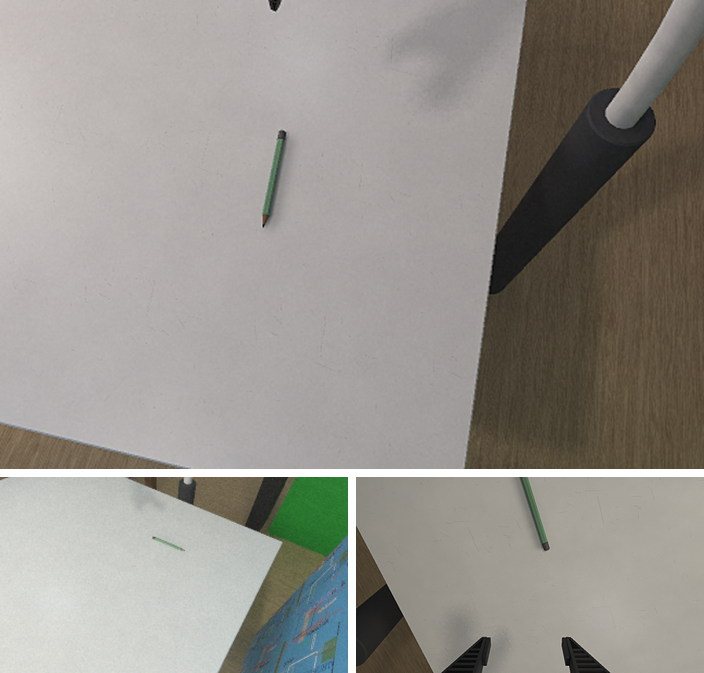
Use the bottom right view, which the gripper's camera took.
<question>0.8 m: is the pencil at pixel [535, 512] farther than that from the camera?</question>
<answer>No</answer>
<question>I'm wondering how far the pencil at pixel [535, 512] is from the point at [570, 609]. Answer in meters.</question>
<answer>0.192 m</answer>
<question>Which one is closer up, the point at [414, 641] or the point at [432, 480]?</question>
<answer>The point at [432, 480]</answer>
<question>Please determine whether the point at [527, 527] is closer to the camera than the point at [607, 635].</question>
<answer>Yes</answer>
<question>Between the point at [404, 626] and the point at [570, 609], which is further from where the shot was taken?</question>
<answer>The point at [404, 626]</answer>
